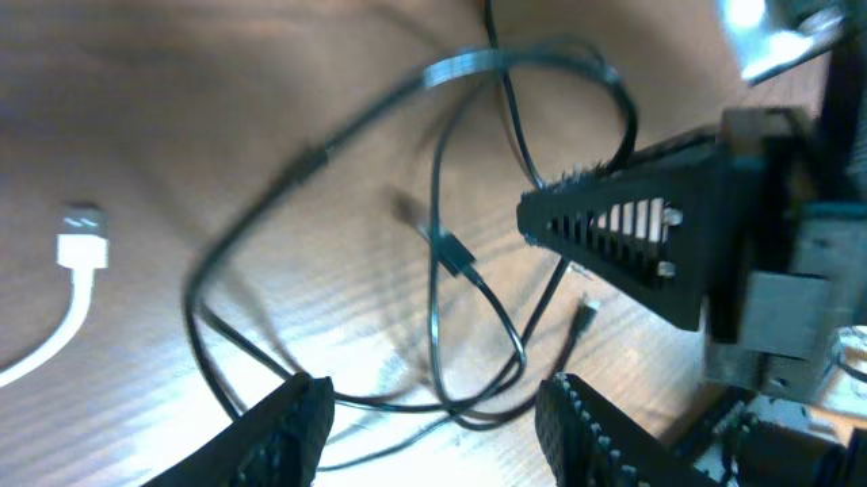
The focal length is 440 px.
Question: Relative to the hand, does the plug located at (83,244) fall on the left or right?
Answer: Left

Question: Estimate how much forward motion is left before the fingertips come level with the plug located at (83,244). No need to be exact.
Answer: 102 millimeters

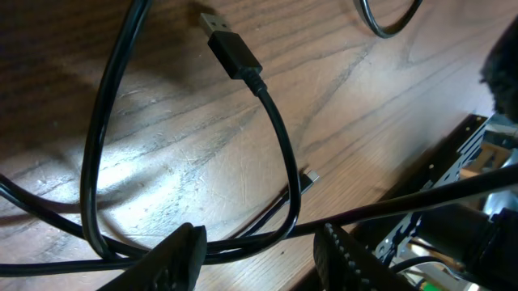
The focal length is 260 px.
Question: Estimate how much forward motion is left before the fingertips come level with the black USB plug located at (239,63). No need to be exact.
Answer: 36 millimeters

